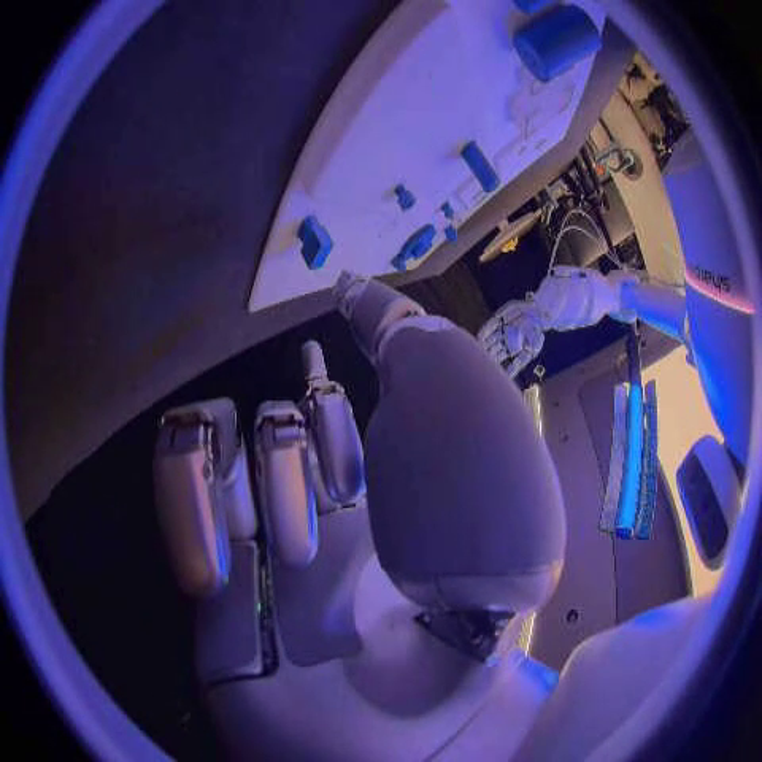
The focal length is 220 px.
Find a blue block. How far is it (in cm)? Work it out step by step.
Location: (316, 242)
Endpoints: (303, 220), (324, 262)
Apparent span = sqrt((324 - 303)^2 + (262 - 220)^2) = 47 px
Real span ≈ 3.0 cm
Distance from the camera = focal length * real span / apparent span = 220 * 3.0 / 47 = 14.0 cm
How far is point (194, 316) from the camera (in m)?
0.131
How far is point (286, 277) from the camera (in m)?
0.177
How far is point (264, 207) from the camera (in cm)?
10.5
